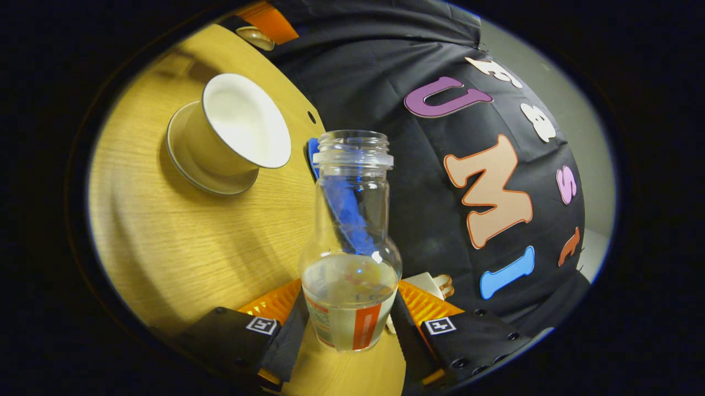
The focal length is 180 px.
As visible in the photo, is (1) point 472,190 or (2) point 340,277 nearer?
(2) point 340,277

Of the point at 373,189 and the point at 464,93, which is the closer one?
the point at 373,189

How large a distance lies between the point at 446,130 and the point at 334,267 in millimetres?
631

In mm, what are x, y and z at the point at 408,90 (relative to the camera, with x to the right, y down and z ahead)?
(219, -507, 541)

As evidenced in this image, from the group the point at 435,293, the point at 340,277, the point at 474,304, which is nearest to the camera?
the point at 340,277

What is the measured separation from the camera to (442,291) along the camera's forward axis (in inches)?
14.93

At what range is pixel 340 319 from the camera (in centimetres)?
8.5

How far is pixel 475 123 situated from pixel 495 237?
0.478 m

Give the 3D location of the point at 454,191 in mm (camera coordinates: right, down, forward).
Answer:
(329, -41, 507)

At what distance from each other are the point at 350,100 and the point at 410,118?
0.844ft

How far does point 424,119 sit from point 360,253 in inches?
24.82

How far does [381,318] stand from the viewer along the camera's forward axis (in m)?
0.094

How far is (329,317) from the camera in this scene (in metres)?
0.086

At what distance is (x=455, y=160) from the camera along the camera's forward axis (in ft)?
1.646

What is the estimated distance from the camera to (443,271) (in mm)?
512

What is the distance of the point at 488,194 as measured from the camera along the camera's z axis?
18.44 inches

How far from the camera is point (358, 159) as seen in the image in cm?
8.1

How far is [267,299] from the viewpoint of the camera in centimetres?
9.3

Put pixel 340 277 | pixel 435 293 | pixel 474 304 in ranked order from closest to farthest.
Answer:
pixel 340 277
pixel 435 293
pixel 474 304

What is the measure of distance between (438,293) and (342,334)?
0.330m

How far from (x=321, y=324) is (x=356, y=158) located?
12.5 centimetres

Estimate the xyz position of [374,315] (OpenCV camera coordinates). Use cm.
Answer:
(1.3, 8.0, 8.8)

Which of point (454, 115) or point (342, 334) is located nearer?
point (342, 334)
